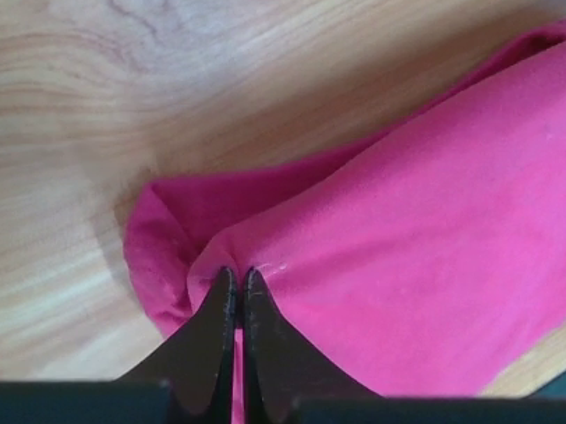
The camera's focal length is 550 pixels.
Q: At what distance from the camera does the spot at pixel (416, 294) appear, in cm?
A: 24.5 cm
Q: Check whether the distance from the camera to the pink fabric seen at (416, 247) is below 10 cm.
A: No
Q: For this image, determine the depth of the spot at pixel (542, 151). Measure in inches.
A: 8.6 in
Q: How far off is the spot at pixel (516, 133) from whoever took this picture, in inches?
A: 7.8 in
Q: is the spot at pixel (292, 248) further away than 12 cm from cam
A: Yes
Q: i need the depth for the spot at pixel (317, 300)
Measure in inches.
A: 8.0 in
